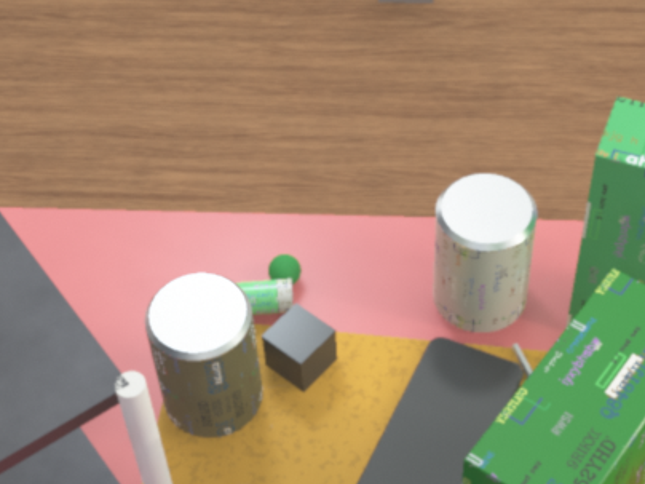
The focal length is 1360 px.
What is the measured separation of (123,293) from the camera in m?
1.095

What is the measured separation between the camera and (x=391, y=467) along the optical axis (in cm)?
97.3

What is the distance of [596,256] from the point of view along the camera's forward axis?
97.3 centimetres

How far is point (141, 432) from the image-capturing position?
77.0cm

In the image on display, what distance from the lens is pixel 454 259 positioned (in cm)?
99.4

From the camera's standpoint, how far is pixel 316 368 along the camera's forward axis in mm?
1021

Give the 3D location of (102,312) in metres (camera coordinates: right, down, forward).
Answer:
(-0.174, 0.056, 1.084)

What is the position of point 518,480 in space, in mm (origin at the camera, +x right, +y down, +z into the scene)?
(105, 128, 731)

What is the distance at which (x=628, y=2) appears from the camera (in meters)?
2.646

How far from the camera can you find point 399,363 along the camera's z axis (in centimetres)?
103.8

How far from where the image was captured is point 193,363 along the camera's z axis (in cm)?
92.3

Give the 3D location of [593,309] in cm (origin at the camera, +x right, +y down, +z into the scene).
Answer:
(16.0, 4.0, 80.0)
